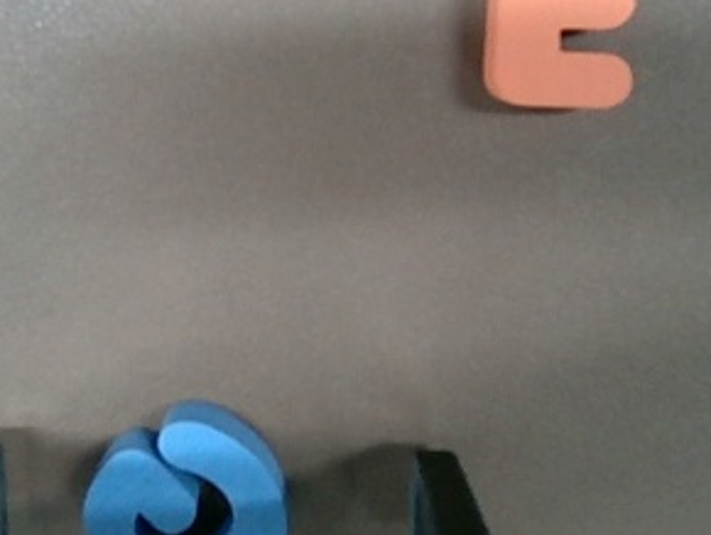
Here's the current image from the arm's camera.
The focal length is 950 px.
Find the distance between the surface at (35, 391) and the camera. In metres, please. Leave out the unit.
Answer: 0.15
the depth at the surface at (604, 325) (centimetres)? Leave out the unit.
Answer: 16
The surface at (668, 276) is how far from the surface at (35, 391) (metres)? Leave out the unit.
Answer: 0.10
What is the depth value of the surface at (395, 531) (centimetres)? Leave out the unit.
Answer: 16
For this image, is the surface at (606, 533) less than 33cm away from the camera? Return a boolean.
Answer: true
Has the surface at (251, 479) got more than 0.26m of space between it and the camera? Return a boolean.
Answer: false
